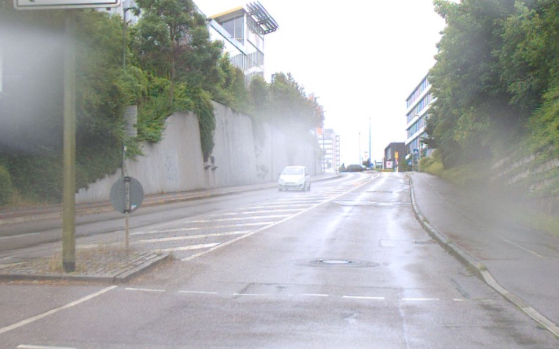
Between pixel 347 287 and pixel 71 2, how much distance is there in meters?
5.38

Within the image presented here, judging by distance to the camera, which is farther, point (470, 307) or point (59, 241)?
point (59, 241)

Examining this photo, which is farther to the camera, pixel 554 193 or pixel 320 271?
pixel 554 193

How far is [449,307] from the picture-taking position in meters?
11.0

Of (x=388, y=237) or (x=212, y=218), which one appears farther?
(x=212, y=218)

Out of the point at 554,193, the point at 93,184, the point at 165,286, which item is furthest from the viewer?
the point at 93,184

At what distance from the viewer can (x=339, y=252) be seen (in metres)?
17.9

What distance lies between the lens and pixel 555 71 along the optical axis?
33.5 m

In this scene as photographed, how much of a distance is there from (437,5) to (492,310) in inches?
1339

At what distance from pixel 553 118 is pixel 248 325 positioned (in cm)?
2610

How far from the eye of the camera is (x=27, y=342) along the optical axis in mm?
8599

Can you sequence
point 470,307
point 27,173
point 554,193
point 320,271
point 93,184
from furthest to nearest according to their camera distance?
point 93,184 → point 27,173 → point 554,193 → point 320,271 → point 470,307

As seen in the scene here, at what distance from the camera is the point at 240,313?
408 inches

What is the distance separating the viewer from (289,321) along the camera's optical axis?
9773mm

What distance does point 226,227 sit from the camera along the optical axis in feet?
83.6

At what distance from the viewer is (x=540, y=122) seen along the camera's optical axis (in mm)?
35235

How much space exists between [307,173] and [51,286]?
46.8 m

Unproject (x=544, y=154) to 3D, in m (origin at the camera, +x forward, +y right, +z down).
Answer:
(31.52, 8.74, -0.64)

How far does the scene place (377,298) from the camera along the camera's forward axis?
461 inches

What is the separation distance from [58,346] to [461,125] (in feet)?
168

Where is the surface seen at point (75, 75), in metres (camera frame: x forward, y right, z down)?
(36.88, -7.82, -3.62)

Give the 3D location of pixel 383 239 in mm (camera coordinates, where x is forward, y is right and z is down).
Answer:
(21690, 2356, 1414)

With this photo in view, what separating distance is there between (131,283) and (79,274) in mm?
728
